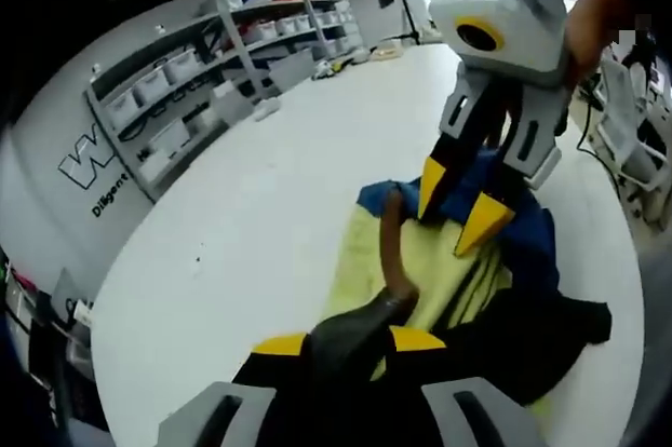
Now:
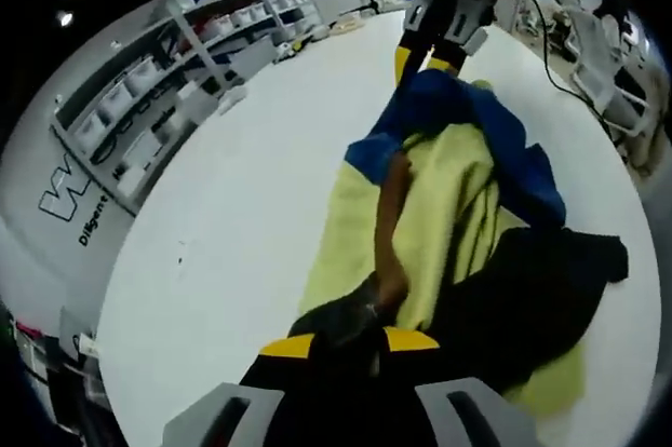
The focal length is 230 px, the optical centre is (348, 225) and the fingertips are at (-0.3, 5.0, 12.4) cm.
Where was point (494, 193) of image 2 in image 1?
[496, 254]
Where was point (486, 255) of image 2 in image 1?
[479, 308]
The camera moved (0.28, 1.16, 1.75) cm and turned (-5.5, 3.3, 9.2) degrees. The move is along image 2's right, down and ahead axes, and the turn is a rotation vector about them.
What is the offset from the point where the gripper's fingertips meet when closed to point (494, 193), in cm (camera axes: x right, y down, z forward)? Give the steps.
Same point in image 1: (496, 254)
Lens distortion: too large to triangulate
Depth ≈ 14.3 cm
Right of the camera ≈ 10.6 cm
Down from the camera ≈ -2.3 cm
Offset = (right, down, depth) - fingertips = (10.6, -2.3, 14.3) - (-0.3, 5.0, 12.4) = (10.9, -7.3, 1.9) cm
If I closed now, would that point be between the fingertips? no
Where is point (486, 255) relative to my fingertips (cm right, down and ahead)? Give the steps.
Same point in image 1: (479, 308)
Lens distortion: too large to triangulate
Depth ≈ 13.2 cm
Right of the camera ≈ 9.1 cm
Down from the camera ≈ 2.0 cm
Offset = (right, down, depth) - fingertips = (9.1, 2.0, 13.2) - (-0.3, 5.0, 12.4) = (9.4, -3.0, 0.8) cm
If I closed now, would that point be between the fingertips? no
